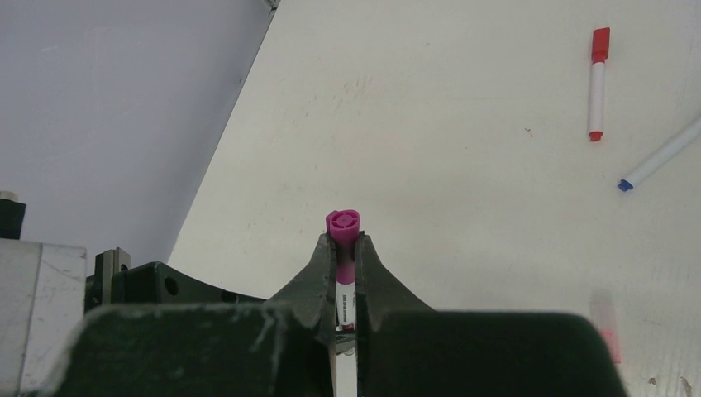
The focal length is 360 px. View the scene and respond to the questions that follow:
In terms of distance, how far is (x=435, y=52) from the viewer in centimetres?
41.8

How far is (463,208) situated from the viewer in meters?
0.33

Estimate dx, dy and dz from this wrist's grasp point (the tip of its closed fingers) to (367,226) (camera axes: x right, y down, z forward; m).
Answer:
(0.019, 0.008, 0.236)

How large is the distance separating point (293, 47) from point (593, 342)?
621 millimetres

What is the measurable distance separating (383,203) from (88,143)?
0.46 metres

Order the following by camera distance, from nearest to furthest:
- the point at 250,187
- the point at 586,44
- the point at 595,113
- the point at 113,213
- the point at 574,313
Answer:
the point at 574,313
the point at 595,113
the point at 586,44
the point at 250,187
the point at 113,213

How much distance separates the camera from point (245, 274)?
1.512ft

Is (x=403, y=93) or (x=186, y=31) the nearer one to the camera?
(x=403, y=93)

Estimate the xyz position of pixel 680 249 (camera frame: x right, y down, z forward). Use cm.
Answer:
(22.5, 3.2, 24.1)

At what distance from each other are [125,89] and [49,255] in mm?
590

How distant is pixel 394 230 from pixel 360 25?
319mm

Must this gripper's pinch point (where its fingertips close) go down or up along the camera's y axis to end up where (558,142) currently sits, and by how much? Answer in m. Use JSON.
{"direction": "up", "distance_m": 0.069}

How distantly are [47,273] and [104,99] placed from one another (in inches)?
22.85

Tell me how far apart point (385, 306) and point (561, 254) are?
10.02 inches

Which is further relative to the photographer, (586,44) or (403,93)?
(403,93)

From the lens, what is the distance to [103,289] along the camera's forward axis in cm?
13.2

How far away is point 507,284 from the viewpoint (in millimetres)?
291

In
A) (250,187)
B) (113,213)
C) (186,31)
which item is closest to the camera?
(250,187)

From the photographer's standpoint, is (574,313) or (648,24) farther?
(648,24)

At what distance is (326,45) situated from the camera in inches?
21.15

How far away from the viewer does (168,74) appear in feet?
2.00

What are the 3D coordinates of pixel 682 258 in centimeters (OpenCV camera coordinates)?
(22.4, 3.8, 23.9)

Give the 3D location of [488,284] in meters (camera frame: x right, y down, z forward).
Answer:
(0.115, 0.069, 0.300)

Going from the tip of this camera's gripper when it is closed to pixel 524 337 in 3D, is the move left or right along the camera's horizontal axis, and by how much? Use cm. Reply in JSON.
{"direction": "right", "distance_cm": 1.8}

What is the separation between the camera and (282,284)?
16.57 inches

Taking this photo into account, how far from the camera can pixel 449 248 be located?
0.33 metres

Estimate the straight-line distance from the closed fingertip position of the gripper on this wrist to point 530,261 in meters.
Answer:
0.20
